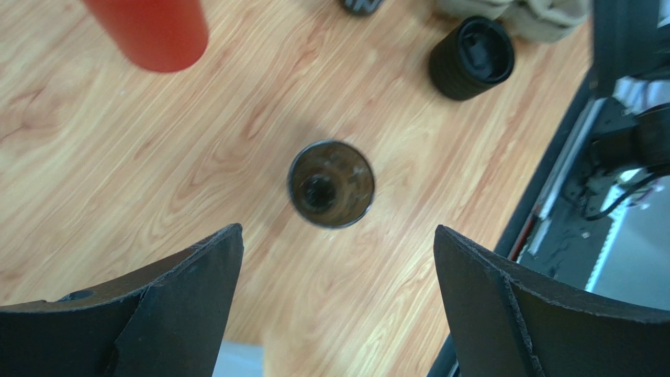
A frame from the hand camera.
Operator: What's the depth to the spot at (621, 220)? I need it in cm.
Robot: 52.6 centimetres
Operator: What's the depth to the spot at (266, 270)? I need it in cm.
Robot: 40.3 centimetres
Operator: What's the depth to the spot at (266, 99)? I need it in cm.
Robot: 42.6 centimetres
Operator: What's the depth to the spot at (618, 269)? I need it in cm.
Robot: 51.3 centimetres
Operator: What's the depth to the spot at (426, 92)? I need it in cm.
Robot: 47.8 centimetres
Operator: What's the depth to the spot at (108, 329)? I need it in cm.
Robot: 6.2 centimetres
